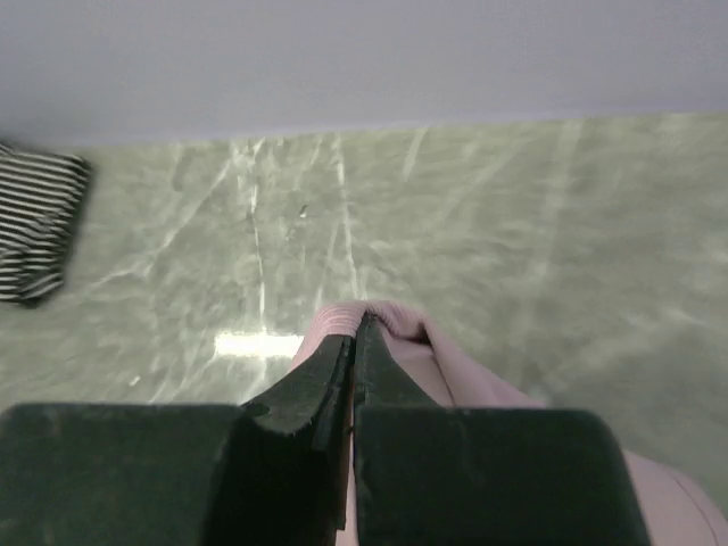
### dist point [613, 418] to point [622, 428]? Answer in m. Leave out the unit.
0.011

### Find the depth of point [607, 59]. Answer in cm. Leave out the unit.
35.9

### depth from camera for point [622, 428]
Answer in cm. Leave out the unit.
38.1

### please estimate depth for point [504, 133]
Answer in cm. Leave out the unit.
45.1

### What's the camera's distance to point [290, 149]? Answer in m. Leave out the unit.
0.491

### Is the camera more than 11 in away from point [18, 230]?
Yep

